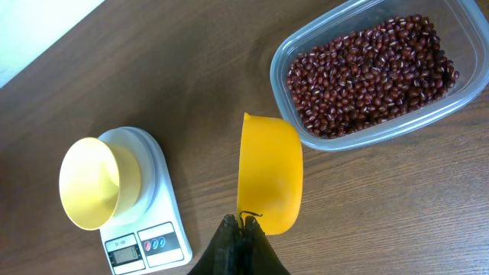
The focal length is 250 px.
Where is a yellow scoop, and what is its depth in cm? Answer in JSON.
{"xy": [270, 155], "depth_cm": 10.4}
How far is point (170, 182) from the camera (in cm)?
35.8
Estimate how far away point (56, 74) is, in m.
0.516
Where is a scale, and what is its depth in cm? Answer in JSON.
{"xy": [145, 241], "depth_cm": 35.8}
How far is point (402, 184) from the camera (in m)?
0.252
